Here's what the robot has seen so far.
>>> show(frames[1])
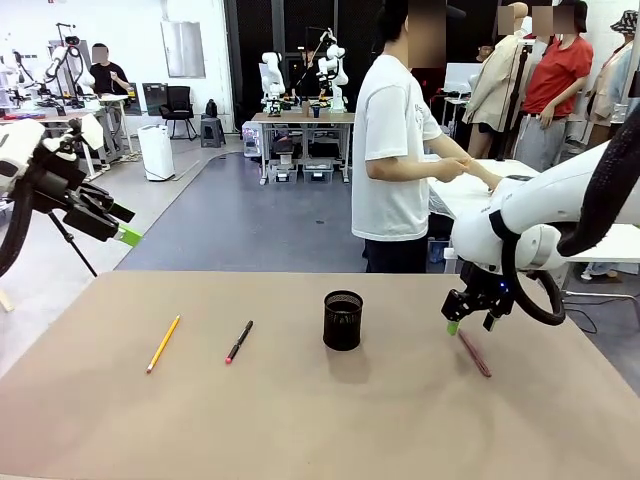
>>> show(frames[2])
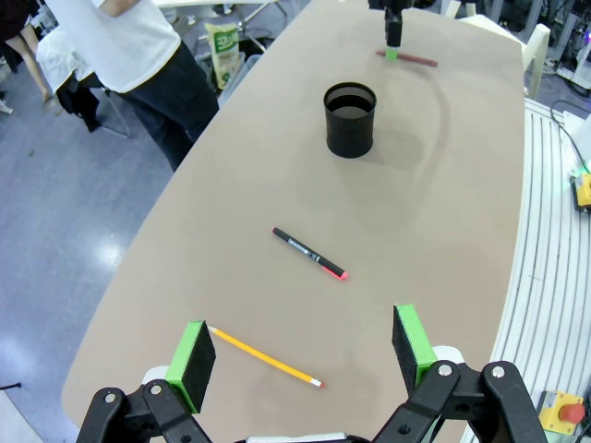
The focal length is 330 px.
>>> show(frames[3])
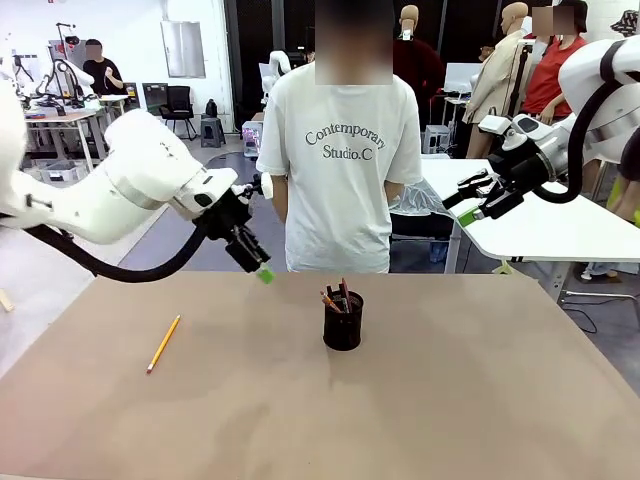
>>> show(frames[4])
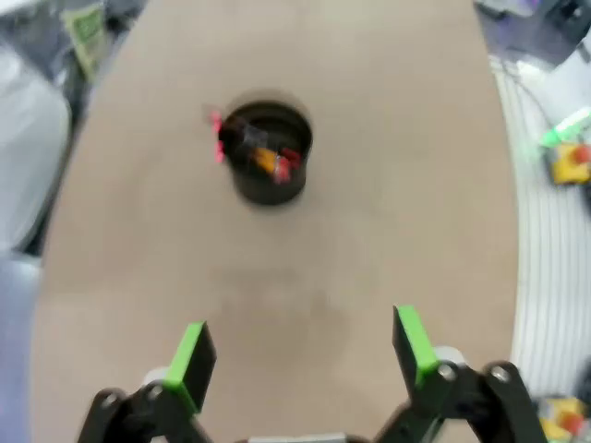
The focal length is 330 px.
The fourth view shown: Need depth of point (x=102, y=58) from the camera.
Its depth is about 1.35 m.

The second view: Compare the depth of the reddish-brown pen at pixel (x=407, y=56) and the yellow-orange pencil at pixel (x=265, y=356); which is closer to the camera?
The yellow-orange pencil, it seems.

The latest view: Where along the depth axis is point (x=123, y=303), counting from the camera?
Estimated at 0.33 m.

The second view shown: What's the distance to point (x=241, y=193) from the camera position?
Roughly 0.56 m.

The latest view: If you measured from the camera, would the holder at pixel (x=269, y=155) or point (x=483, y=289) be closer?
Looks like the holder at pixel (x=269, y=155).

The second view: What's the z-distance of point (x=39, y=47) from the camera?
Point (x=39, y=47) sits about 1.45 m away.

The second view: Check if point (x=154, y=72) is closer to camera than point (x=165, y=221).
No

